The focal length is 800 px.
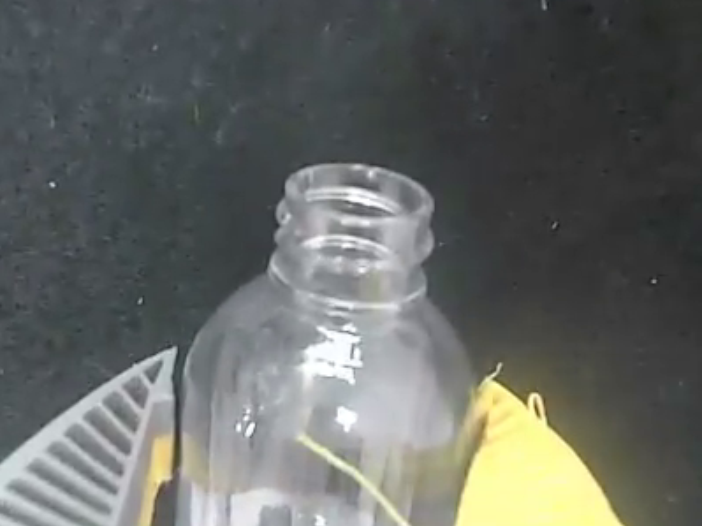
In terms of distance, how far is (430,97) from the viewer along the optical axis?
13.4cm

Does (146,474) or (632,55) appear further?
(632,55)

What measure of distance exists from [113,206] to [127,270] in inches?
0.51

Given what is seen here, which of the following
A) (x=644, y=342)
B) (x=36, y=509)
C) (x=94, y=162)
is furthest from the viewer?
(x=644, y=342)

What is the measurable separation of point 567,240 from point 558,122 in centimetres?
2.4

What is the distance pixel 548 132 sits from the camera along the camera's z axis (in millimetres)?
141

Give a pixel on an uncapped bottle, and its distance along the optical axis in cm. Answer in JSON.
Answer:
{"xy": [343, 271], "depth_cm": 10.8}

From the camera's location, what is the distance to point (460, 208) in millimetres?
146

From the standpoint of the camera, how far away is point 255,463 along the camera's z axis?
108 mm

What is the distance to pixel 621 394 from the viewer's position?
174 millimetres

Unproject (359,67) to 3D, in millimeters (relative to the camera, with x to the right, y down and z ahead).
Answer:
(1, -32, 130)

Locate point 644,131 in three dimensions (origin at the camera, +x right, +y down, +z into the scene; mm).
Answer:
(50, -23, 143)

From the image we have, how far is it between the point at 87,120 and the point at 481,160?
0.067 meters

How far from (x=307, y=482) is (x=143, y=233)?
0.186 ft

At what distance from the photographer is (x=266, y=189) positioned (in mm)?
138

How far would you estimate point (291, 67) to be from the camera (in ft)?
0.421

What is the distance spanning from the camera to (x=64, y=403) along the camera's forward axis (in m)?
0.155

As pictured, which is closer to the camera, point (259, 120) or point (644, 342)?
point (259, 120)
